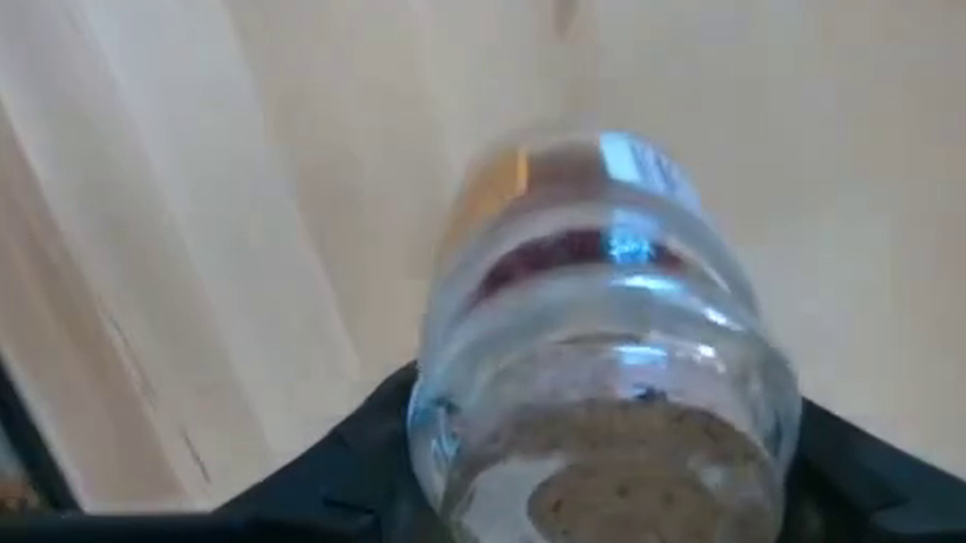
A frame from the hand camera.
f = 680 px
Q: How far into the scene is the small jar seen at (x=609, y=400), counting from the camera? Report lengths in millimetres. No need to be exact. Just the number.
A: 60
